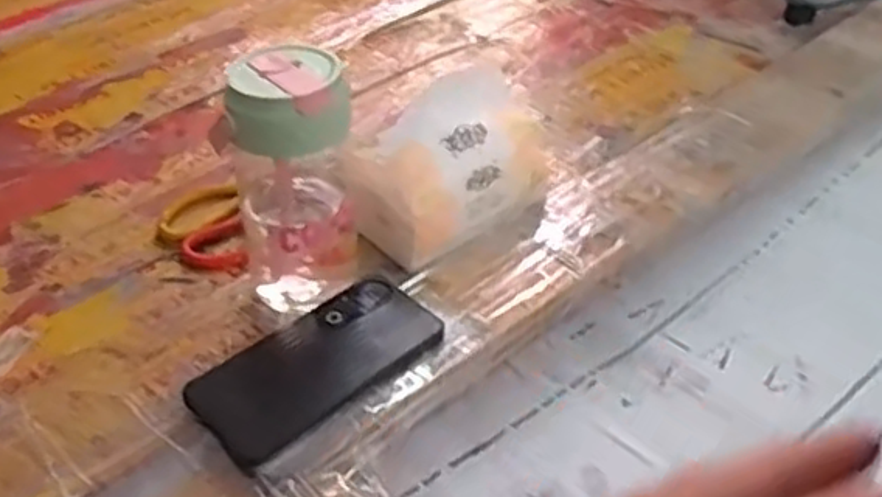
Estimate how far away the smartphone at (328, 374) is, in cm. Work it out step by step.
Opposite edges: (210, 432), (409, 296)
Real size across the view ≈ 16.0 cm
Size in the image = sqrt((409 - 210)^2 + (432 - 296)^2) = 241 px
Focal length ≈ 950 px
Depth = focal length * real size / size in the image = 950 * 16.0 / 241 = 63.1 cm
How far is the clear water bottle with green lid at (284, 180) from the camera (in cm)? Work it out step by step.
Opposite edges: (280, 44), (290, 315)
Real size across the view ≈ 18.8 cm
Size in the image = sqrt((290 - 280)^2 + (315 - 44)^2) = 271 px
Depth = focal length * real size / size in the image = 950 * 18.8 / 271 = 65.9 cm
